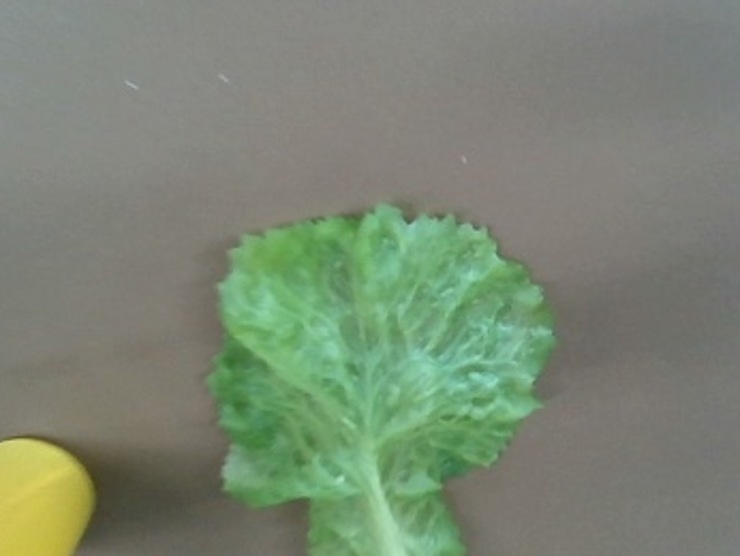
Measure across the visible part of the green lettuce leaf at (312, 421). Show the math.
True size ≈ 10.2 cm
Opposite edges: (215, 397), (489, 465)
Apparent size = √((489 − 215)² + (465 − 397)²) = 282 px
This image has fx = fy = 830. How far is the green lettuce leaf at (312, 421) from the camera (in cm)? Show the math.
Depth = focal length × true size ÷ apparent size = 830 × 10.2 ÷ 282 = 30.0 cm
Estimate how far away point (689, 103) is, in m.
0.262
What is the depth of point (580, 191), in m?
0.271
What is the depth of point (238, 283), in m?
0.257
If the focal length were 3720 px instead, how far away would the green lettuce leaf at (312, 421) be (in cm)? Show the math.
Depth = focal length × true size ÷ apparent size = 3720 × 10.2 ÷ 282 = 134.6 cm
